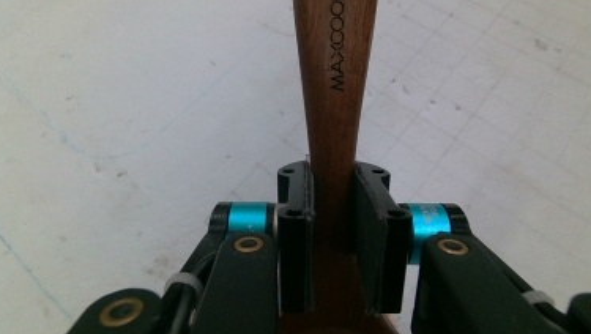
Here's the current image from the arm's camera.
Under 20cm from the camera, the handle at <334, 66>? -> yes
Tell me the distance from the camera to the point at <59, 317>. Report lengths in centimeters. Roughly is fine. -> 15
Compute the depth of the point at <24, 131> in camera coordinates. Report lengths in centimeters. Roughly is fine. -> 20
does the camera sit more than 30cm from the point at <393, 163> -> no
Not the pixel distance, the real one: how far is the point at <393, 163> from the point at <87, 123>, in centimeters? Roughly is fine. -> 17
